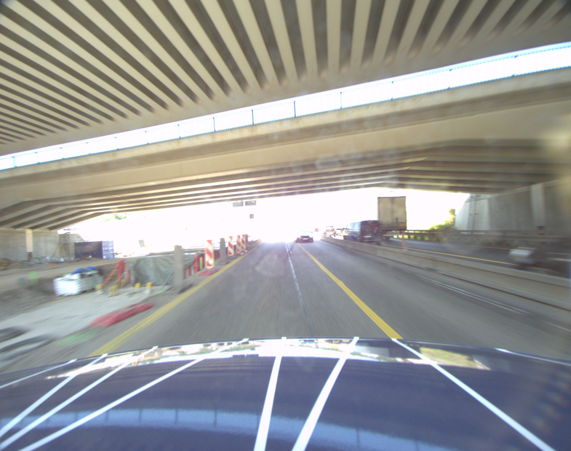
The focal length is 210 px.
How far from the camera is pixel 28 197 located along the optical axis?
680 inches

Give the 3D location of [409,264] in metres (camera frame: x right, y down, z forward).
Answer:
(4.51, 1.44, 7.79)

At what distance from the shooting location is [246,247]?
16.5 meters

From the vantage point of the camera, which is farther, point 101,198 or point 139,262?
point 101,198

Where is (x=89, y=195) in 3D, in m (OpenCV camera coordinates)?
(-16.76, -2.54, 18.29)

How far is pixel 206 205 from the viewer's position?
77.9ft

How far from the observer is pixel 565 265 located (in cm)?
390

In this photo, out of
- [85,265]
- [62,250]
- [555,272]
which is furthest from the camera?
[62,250]

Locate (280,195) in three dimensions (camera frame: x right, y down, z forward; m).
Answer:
(-0.54, -2.97, 21.56)

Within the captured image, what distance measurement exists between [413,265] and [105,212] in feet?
108

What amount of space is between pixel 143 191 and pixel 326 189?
15100 mm

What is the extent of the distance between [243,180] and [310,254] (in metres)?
6.88

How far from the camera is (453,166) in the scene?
13.8 meters

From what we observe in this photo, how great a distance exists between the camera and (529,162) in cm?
1159

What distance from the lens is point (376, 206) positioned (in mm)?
19027

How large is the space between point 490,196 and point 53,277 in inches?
1179

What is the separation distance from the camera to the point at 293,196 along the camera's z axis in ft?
70.1

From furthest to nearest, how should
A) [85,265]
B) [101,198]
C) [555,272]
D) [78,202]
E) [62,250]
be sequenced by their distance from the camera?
[62,250] → [78,202] → [101,198] → [85,265] → [555,272]

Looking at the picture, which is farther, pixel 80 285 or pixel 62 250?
pixel 62 250

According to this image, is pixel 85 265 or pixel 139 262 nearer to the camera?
pixel 139 262

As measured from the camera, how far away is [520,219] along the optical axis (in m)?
15.7

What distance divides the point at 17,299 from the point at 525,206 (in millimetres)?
28451

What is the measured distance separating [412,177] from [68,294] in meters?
20.9
